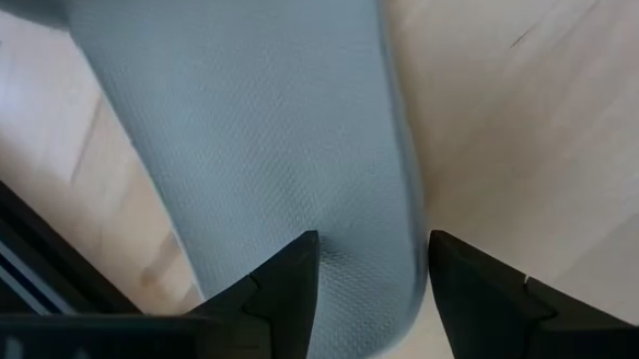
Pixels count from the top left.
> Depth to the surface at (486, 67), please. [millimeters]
101 mm
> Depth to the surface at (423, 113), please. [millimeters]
109 mm
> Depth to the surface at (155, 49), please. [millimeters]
131 mm
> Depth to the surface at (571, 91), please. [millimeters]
95 mm
